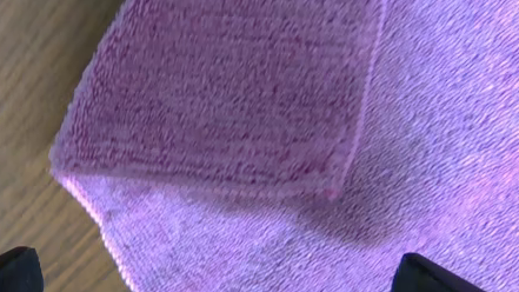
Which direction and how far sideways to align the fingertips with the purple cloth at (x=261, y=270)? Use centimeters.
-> 1.8 centimeters to the right.
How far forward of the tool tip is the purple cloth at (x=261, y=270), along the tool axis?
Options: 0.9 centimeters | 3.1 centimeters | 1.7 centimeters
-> 3.1 centimeters
